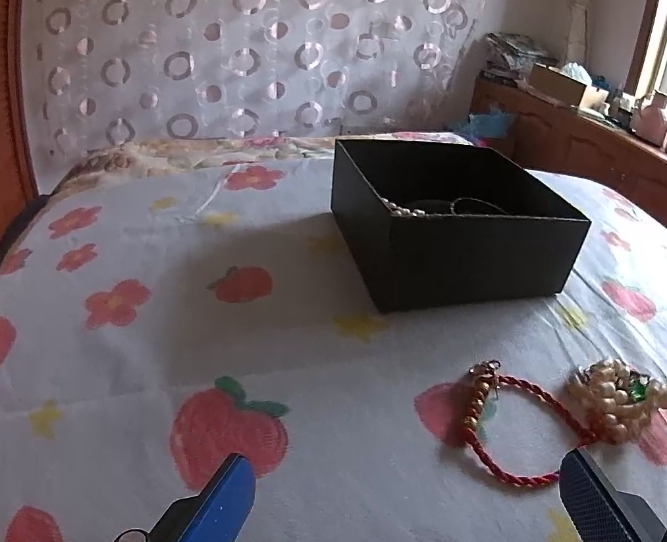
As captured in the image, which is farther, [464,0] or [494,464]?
[464,0]

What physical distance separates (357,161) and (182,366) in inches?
7.15

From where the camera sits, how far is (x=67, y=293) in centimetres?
22.1

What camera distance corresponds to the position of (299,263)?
0.246 m

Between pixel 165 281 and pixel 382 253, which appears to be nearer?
pixel 382 253

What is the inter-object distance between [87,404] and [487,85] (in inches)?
91.91

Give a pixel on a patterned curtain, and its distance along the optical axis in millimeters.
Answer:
[251, 21], 1675 millimeters

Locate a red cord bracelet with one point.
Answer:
(508, 423)

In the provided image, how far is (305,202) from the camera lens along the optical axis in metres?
0.319

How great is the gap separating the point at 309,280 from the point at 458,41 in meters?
2.206

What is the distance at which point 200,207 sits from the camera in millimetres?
311

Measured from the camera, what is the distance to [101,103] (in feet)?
5.485

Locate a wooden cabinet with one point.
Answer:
(639,153)

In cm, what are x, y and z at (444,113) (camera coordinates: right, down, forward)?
(59.0, -92.2, 214.1)

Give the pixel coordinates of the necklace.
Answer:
(619, 403)

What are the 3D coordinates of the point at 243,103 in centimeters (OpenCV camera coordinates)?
(-47.8, -86.0, 191.2)

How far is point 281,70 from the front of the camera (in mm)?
1863

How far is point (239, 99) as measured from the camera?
6.209ft

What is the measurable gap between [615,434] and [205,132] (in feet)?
6.978

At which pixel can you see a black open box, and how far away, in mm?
(462, 224), 184 mm

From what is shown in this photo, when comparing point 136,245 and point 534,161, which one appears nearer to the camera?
point 136,245

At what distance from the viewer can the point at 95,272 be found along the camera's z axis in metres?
0.238
